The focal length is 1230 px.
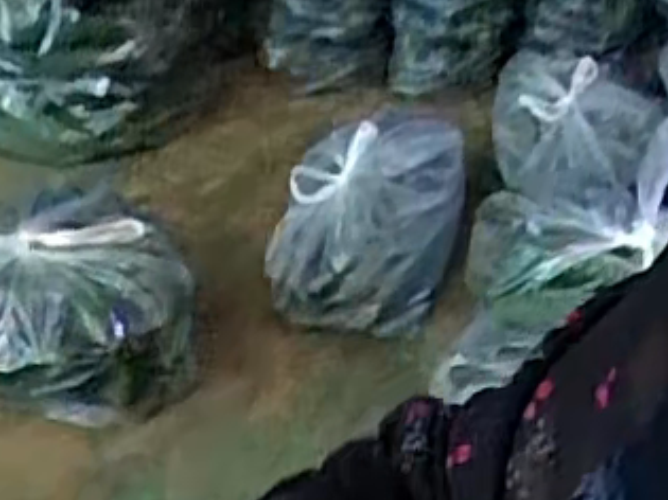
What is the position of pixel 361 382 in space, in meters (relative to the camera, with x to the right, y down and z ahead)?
(0.032, 0.152, 1.408)

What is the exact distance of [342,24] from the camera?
1.880 m

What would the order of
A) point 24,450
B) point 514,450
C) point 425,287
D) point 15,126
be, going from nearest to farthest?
point 514,450
point 24,450
point 425,287
point 15,126

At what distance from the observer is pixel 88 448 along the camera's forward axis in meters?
1.300

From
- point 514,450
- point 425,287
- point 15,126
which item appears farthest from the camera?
point 15,126

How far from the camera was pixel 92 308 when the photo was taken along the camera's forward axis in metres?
1.265

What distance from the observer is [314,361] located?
4.582ft

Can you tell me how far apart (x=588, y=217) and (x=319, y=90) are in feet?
2.420

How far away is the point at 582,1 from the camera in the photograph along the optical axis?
5.641 ft

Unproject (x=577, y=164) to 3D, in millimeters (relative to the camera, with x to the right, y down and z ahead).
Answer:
(303, -107, 1516)

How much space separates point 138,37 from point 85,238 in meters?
0.521

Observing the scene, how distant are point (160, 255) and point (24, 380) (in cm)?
21.8

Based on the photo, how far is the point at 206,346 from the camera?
53.02 inches

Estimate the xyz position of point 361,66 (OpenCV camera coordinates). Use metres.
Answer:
(0.044, -0.293, 1.951)

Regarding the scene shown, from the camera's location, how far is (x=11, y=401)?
4.205 ft

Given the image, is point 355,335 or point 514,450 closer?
point 514,450

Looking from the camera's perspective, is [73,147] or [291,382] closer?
[291,382]

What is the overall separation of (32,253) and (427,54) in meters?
0.741

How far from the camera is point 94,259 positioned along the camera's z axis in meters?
1.316

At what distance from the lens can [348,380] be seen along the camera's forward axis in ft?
4.637

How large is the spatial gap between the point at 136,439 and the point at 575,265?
1.631 ft

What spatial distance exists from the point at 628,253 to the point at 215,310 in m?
0.460

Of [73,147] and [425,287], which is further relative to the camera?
[73,147]
